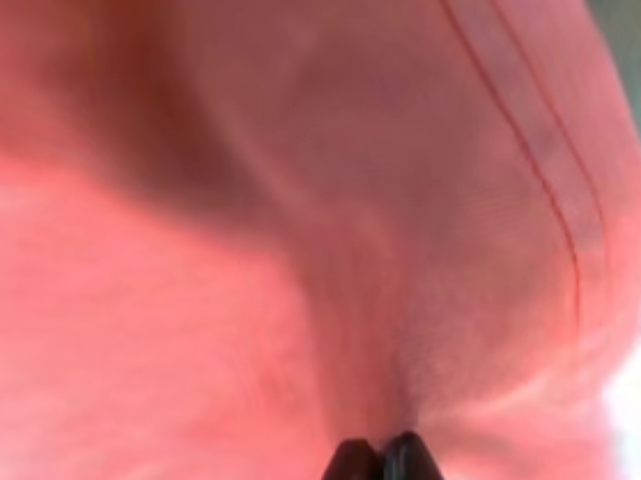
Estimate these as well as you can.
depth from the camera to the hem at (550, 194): 116 mm.
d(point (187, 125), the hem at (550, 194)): 58 mm.
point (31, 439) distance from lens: 147 mm.
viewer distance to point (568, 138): 112 mm.
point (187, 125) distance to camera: 117 mm.
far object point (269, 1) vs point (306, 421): Point (306, 421).
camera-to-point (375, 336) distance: 129 mm.
